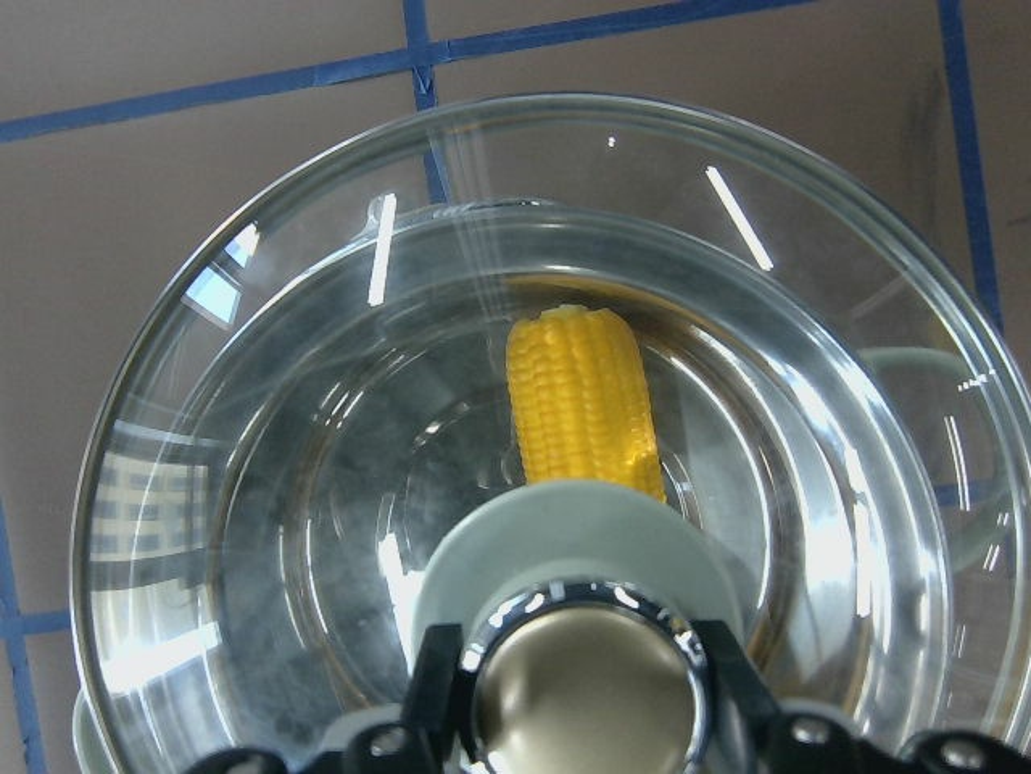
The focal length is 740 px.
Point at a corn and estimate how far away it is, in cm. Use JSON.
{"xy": [577, 387], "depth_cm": 25.4}
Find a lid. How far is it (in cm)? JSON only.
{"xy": [306, 420], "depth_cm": 25.4}
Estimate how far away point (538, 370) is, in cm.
25.7
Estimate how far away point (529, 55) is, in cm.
34.5
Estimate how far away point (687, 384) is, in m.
0.267
